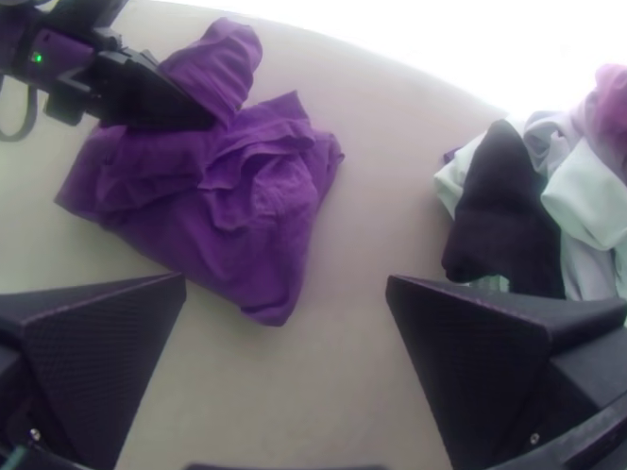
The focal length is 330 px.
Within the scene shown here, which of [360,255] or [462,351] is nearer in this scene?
[462,351]

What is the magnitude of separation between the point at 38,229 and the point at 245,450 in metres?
0.352

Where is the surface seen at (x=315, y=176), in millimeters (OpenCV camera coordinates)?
(2, -53, 294)

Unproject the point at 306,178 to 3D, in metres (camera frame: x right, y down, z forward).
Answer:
(-0.006, -0.049, 0.280)

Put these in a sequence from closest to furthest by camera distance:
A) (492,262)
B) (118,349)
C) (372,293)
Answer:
(118,349), (492,262), (372,293)

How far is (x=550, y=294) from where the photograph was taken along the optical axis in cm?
20.9

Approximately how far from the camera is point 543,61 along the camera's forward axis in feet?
1.293

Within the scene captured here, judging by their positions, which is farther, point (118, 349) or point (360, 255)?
point (360, 255)

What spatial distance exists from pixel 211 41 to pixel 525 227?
11.46 inches

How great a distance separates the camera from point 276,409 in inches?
10.85

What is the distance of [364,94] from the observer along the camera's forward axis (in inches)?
14.51

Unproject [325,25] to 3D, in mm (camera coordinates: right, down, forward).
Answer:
(22, -304, 402)

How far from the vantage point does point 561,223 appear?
196mm

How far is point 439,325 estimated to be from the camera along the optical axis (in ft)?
0.251

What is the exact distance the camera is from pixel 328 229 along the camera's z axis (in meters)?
0.323

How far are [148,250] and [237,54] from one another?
197mm

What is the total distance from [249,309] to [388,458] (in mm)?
212

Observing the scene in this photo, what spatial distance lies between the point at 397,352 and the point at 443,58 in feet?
1.310

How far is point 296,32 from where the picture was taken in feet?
1.286

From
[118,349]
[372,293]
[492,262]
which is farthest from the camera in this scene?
[372,293]

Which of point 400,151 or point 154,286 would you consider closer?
point 154,286

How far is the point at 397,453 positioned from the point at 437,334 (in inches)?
11.05

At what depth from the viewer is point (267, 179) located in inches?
10.62
